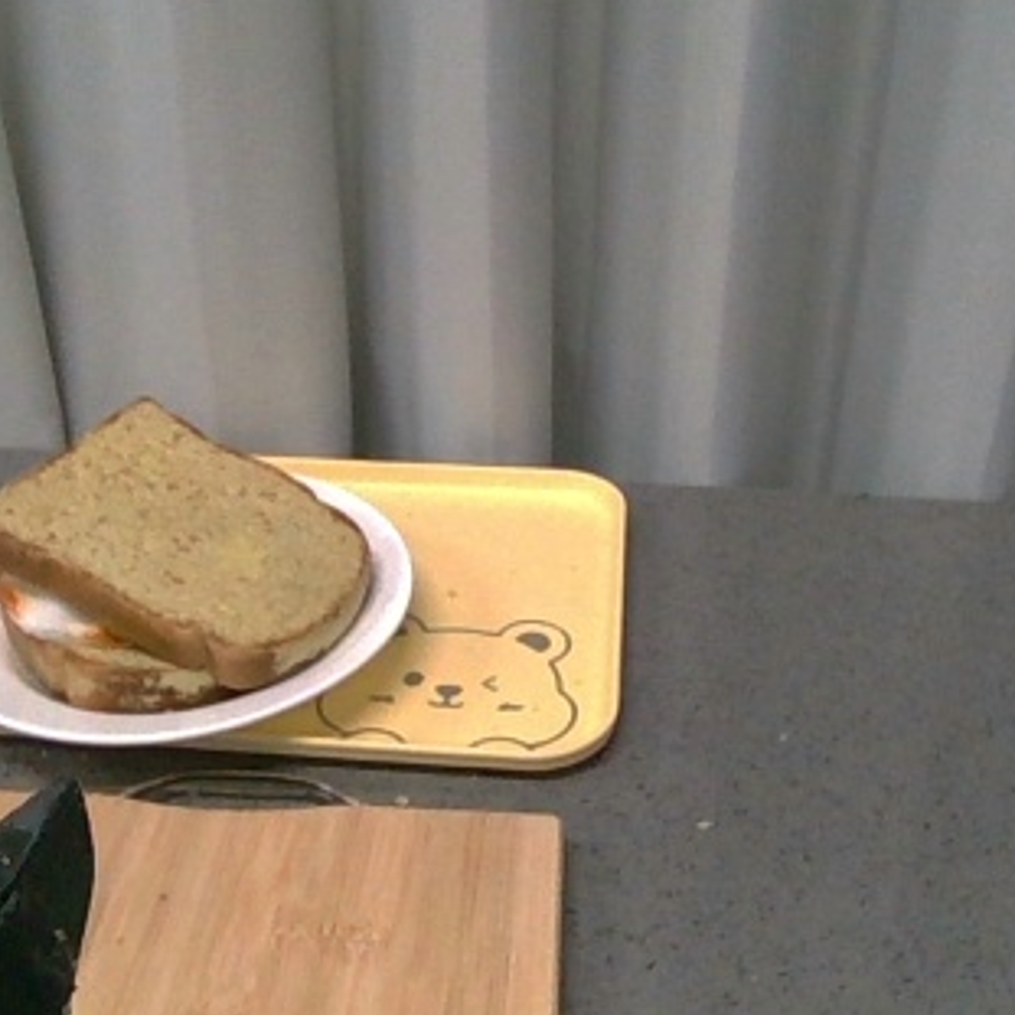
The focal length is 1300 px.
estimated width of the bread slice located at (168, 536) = 14.1 cm
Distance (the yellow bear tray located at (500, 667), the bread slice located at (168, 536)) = 15.0 cm
